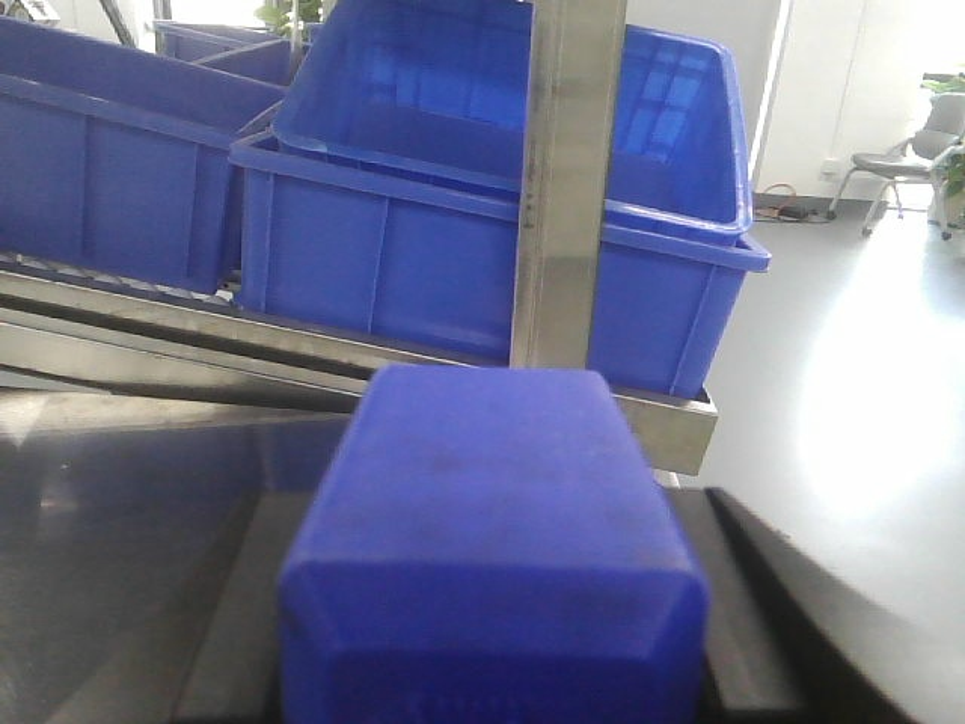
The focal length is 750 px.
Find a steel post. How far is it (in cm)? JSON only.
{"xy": [570, 165], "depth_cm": 55.1}
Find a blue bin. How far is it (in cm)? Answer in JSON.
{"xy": [422, 258], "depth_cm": 66.8}
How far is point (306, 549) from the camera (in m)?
0.072
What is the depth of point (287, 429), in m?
0.607
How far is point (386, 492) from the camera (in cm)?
8.3
